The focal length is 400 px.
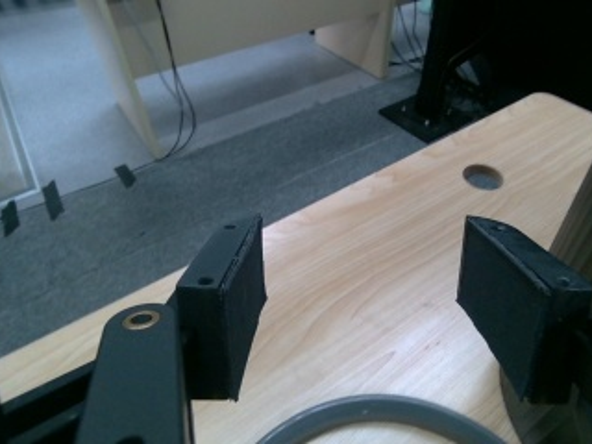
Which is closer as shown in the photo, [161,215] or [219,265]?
[219,265]

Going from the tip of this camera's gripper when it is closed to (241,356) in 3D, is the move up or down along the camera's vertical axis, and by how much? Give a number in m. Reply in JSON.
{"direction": "down", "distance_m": 0.020}

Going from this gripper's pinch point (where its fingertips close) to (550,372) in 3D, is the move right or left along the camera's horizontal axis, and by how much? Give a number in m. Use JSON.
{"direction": "right", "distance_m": 0.028}

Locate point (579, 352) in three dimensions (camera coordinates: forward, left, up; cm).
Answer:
(6.4, -4.8, -2.2)

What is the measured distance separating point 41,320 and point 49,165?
764 millimetres

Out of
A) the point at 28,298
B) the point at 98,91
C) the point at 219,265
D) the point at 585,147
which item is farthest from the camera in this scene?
the point at 98,91

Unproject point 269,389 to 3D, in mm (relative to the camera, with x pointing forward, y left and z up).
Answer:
(320, 21, -133)

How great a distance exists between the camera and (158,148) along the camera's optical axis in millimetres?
1644

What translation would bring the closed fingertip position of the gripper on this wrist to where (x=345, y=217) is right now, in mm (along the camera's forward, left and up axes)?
(334, -37, 13)

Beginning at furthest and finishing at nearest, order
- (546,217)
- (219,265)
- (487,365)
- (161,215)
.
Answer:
(161,215)
(546,217)
(487,365)
(219,265)

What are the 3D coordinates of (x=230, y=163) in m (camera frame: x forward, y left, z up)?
(1.605, 0.254, 0.229)

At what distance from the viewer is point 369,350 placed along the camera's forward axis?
0.336 meters

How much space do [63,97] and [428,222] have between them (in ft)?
7.097

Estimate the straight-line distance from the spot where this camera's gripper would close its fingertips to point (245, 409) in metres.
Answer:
0.247

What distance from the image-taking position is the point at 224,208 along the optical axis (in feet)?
4.684

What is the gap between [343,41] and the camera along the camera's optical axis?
2173 mm

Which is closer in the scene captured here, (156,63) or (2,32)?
(156,63)

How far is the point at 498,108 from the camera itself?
1607 millimetres

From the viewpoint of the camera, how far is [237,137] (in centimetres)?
172.5

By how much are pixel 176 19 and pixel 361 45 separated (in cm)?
104.4

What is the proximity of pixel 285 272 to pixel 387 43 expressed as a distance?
1862mm

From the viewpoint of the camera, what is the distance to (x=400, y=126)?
67.15 inches

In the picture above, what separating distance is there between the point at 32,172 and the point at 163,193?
22.30 inches

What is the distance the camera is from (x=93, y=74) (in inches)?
87.46

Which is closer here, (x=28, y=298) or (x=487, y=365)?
(x=487, y=365)

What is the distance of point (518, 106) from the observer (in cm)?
58.3

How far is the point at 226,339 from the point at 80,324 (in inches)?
14.03
